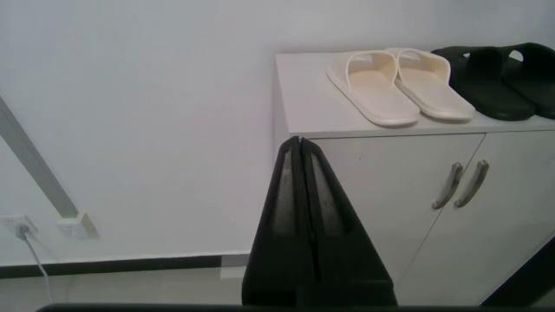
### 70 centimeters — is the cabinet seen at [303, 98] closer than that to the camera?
yep

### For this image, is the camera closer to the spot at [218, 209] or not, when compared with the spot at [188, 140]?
nope

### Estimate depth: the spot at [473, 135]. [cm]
roughly 31.8 centimeters

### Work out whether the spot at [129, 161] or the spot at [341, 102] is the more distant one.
the spot at [129, 161]

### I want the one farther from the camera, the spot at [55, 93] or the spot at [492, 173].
the spot at [55, 93]

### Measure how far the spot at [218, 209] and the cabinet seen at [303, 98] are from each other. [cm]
roughly 44.4 centimeters

